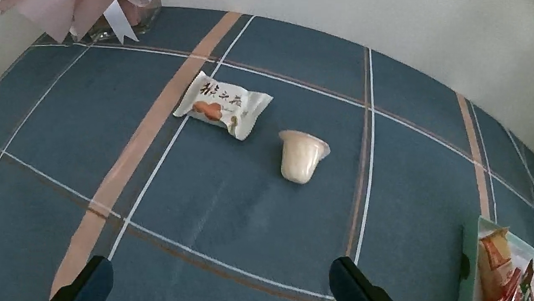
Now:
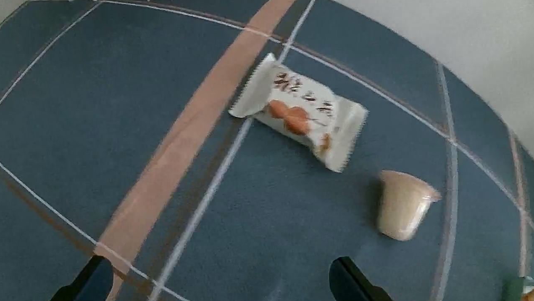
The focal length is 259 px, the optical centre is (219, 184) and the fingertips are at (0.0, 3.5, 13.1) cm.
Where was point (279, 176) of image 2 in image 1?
[205, 147]
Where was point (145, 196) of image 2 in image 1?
[122, 168]
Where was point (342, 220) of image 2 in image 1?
[253, 171]
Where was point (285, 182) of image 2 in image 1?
[209, 151]
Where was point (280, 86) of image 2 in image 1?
[204, 92]
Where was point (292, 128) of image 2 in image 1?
[210, 117]
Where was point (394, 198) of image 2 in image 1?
[286, 150]
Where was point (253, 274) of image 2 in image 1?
[188, 208]
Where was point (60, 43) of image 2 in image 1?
[62, 79]
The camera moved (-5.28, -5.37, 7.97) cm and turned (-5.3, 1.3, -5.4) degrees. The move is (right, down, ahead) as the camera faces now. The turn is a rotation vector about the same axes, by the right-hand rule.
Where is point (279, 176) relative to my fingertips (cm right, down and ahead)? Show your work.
In image 1: (205, 147)
Lens distortion: small
Corrected for the turn = (205, 147) rotated by (5.3, -1.3, 5.4) degrees = (204, 121)
Disparity in x = 204 − 279 = -75 px
Pixels from centre = 204 − 219 = -15 px
Depth = (focal length × move right − pixels from centre × move ahead) ÷ disparity = (259 × (-5.28) − (-15) × 7.97) ÷ (-75) = (-1367.52 − (-119.55)) ÷ (-75) = -1247.97 ÷ (-75) = 16.6 cm
Right of the camera = (x − centre x) × depth ÷ focal length = (279 − 219) × 16.6 ÷ 259 = 3.8 cm
Down from the camera = (y − centre y) × depth ÷ focal length = (176 − 184) × 16.6 ÷ 259 = -0.5 cm
From the fingertips = (right, down, depth) − fingertips = (3.8, -0.5, 16.6) − (0.0, 3.5, 13.1) = (3.8, -4.0, 3.5) cm
Is that point where the fingertips would close? no
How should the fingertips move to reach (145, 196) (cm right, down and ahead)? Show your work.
In image 1: (122, 168)
Lens distortion: small
Corrected for the turn = (122, 168) rotated by (5.3, -1.3, 5.4) degrees = (117, 134)
Disparity in y = 134 − 196 = -62 px
Pixels from centre = 134 − 184 = -50 px
Depth = (focal length × move down − pixels from centre × move ahead) ÷ disparity = (259 × (-5.37) − (-50) × 7.97) ÷ (-62) = (-1390.83 − (-398.5)) ÷ (-62) = -992.33 ÷ (-62) = 16.0 cm
Right of the camera = (x − centre x) × depth ÷ focal length = (145 − 219) × 16.0 ÷ 259 = -4.6 cm
Down from the camera = (y − centre y) × depth ÷ focal length = (196 − 184) × 16.0 ÷ 259 = 0.7 cm
From the fingertips = (right, down, depth) − fingertips = (-4.6, 0.7, 16.0) − (0.0, 3.5, 13.1) = (-4.6, -2.8, 2.9) cm
Is that point where the fingertips would close? no
